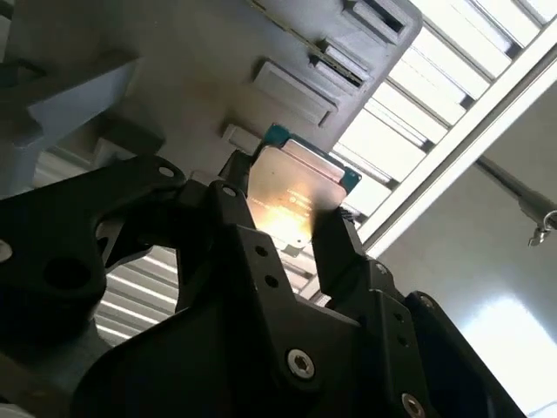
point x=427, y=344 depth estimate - 0.101 m
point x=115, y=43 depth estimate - 0.217 m
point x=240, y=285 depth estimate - 0.076 m
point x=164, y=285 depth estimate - 0.338 m
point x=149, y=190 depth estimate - 0.095 m
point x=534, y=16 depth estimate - 0.221 m
